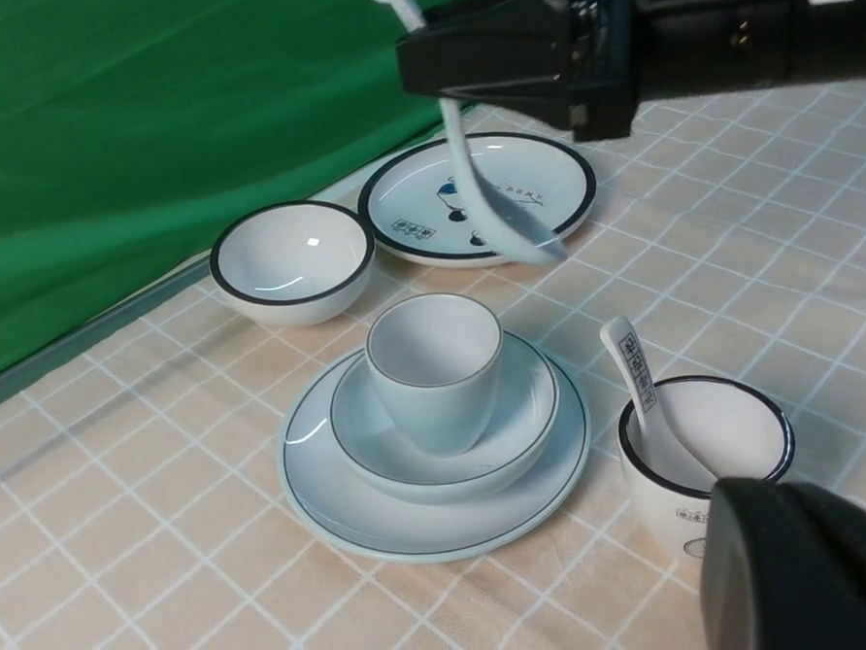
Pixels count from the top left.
Q: Which of the two, the bowl at column 292, row 253 or the cup at column 435, row 337, is further from the camera?
A: bowl
Q: Judging by the image, how wide do you think the cup at column 435, row 337 is? Answer in inches. Round it. Digits only.
A: 3
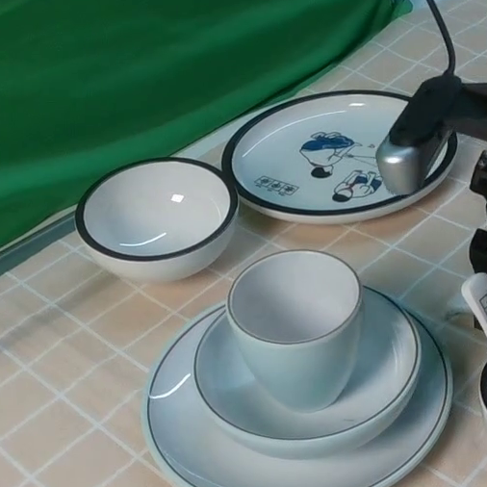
Q: Which of the two, the bowl at column 158, row 211 or the cup at column 294, row 294, is further from the camera?
A: bowl
Q: Judging by the image, how wide do you think the bowl at column 158, row 211 is? Answer in inches. Round it. Digits only.
A: 4
